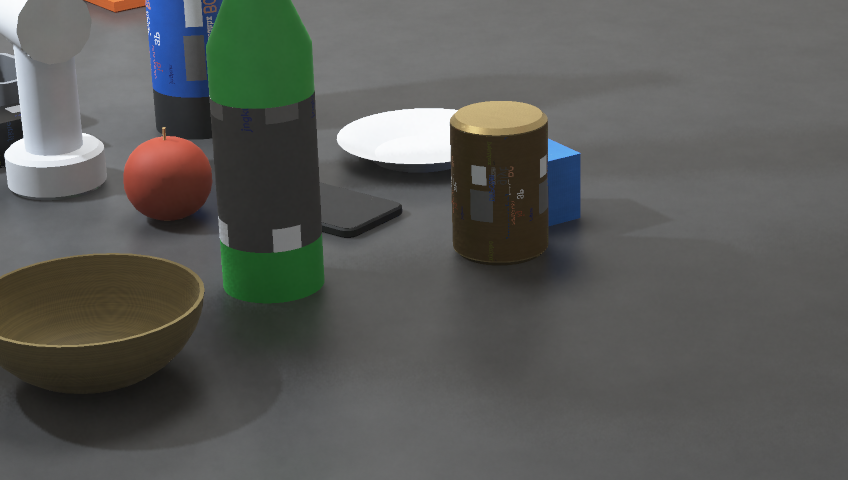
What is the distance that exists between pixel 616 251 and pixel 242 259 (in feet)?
0.958

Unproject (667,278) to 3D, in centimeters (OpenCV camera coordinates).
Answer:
(18.1, 2.9, 147.2)

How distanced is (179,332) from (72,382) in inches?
3.00

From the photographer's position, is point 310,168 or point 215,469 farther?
point 310,168

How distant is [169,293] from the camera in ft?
4.548

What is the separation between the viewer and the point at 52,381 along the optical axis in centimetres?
128.3

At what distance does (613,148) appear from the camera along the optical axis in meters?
1.744

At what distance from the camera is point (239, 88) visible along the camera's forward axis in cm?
139.2

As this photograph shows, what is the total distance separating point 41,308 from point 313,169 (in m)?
0.218

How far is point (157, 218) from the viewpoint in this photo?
159.7 centimetres

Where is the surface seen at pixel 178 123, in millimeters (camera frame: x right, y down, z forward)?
(-223, -106, 1798)

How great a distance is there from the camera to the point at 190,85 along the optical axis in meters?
1.781

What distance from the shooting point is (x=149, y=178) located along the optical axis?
157.4cm

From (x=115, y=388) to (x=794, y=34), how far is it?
1003 millimetres

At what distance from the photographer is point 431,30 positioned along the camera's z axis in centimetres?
211.0

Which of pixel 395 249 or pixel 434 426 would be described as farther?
pixel 395 249

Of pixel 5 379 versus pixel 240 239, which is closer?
pixel 5 379
